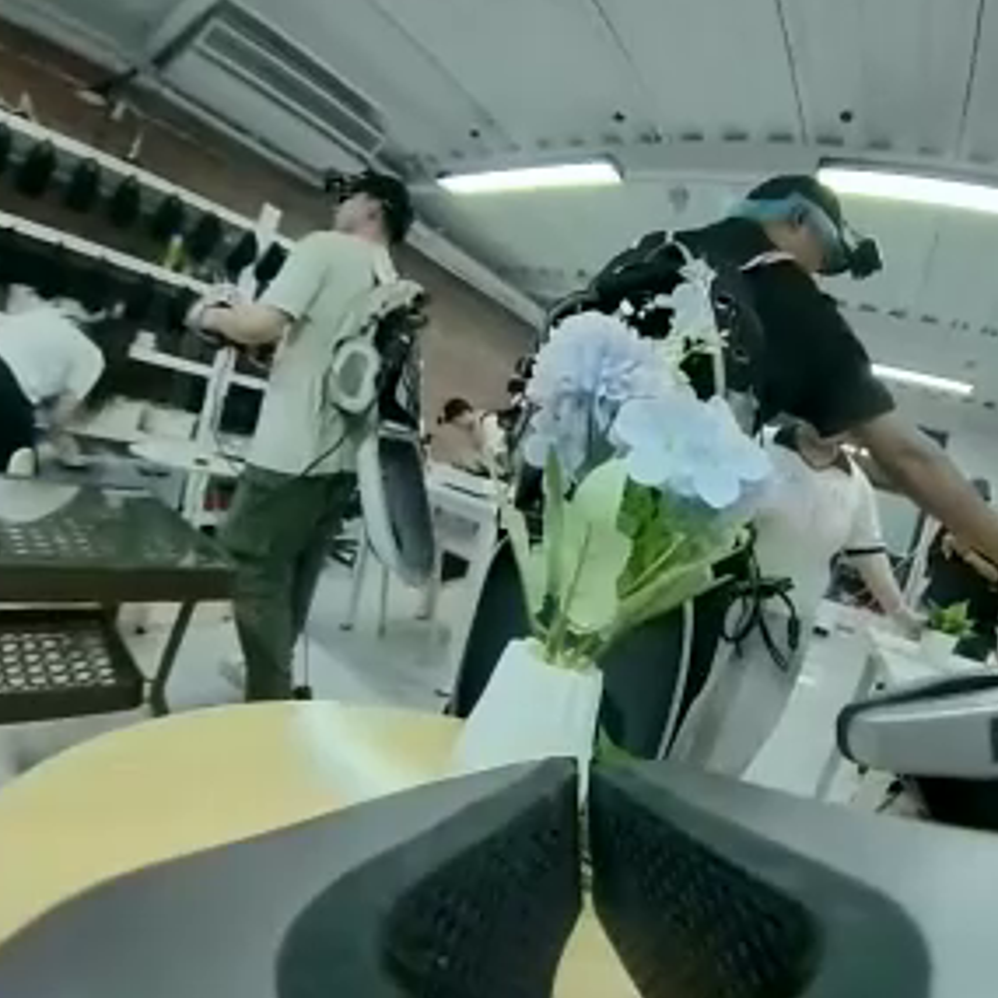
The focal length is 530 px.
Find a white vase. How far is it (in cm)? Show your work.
Position in the image: (537, 705)
Endpoints: (482, 700), (593, 732)
Size in the image = sqrt((593 - 482)^2 + (732 - 700)^2) = 116 px
Physical size ≈ 5.5 cm
Depth = focal length * physical size / size in the image = 530 * 5.5 / 116 = 25.1 cm
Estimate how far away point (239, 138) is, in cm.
261.2
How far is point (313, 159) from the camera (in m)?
2.97
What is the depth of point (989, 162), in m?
1.77
